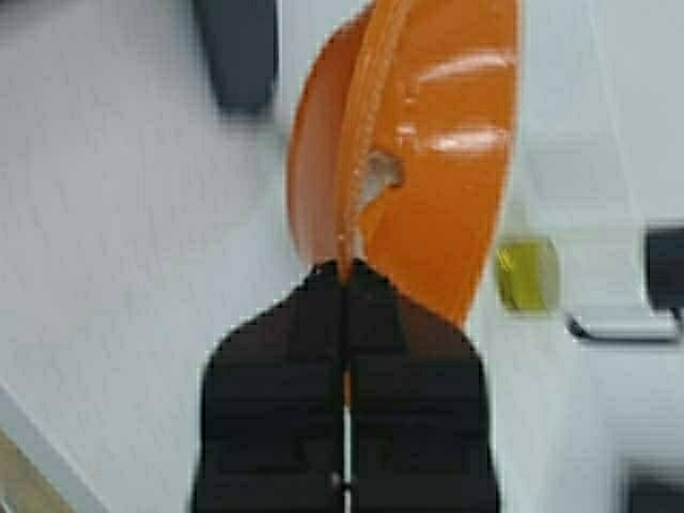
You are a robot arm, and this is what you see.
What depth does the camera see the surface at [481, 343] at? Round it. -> About 0.60 meters
